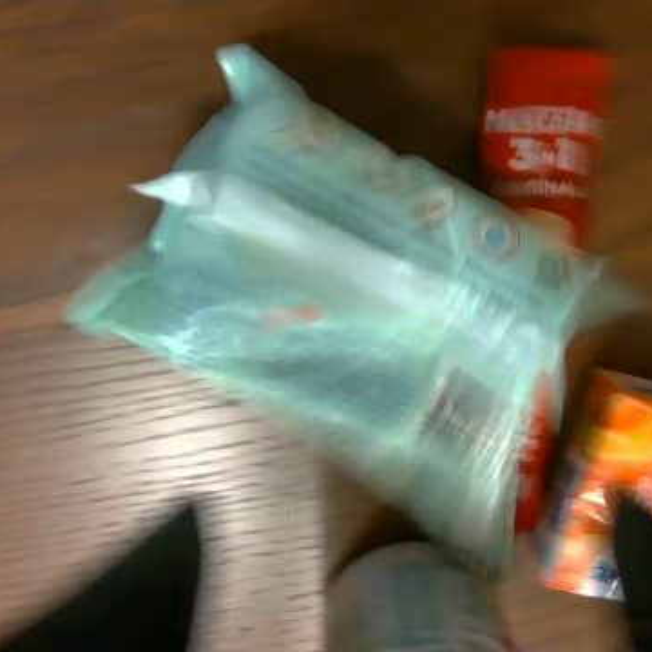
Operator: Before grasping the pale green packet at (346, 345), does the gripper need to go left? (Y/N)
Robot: Y
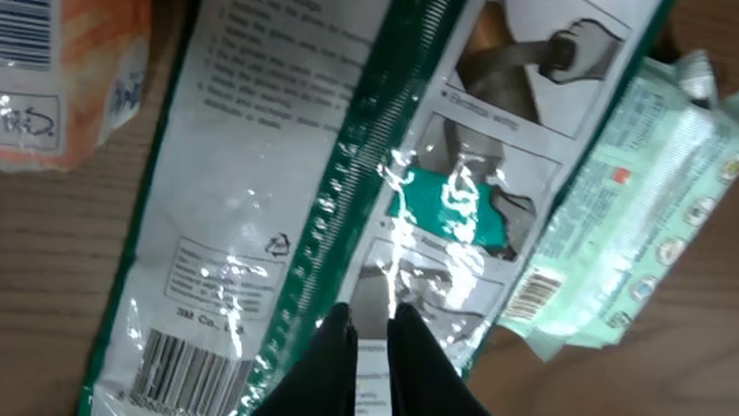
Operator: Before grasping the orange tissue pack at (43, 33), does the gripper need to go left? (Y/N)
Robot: Y
